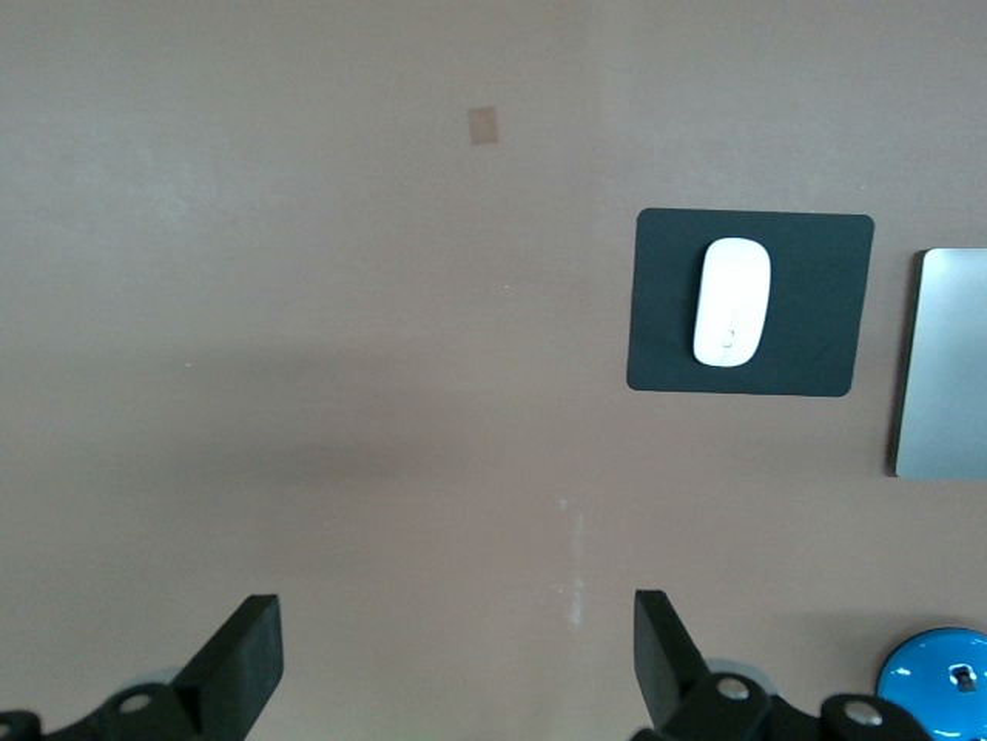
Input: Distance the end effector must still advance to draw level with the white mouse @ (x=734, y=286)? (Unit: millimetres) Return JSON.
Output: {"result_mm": 356}
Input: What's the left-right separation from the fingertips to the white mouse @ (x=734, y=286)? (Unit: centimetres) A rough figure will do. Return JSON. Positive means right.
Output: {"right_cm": 21}
